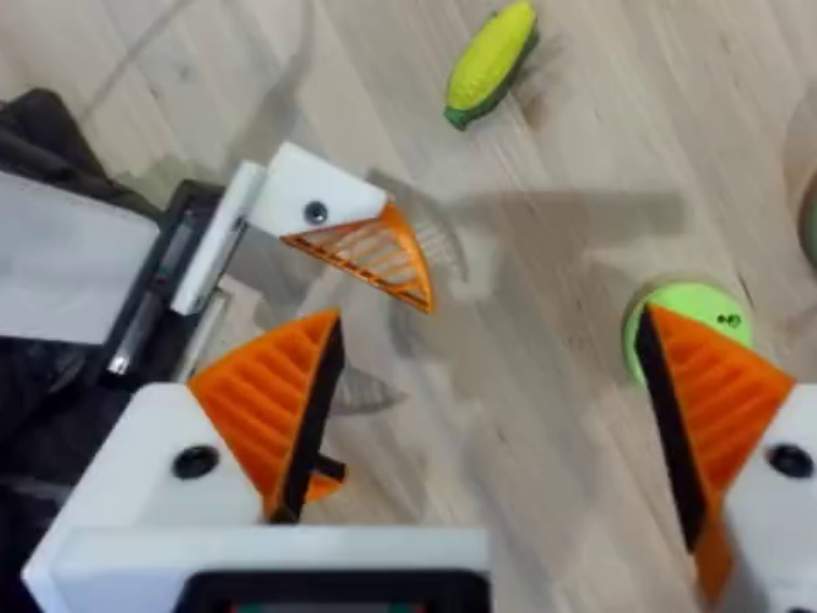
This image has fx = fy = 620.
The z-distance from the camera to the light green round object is 44 centimetres.
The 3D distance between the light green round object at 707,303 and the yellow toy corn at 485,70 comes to 22 centimetres.
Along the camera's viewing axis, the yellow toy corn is 41 centimetres out.
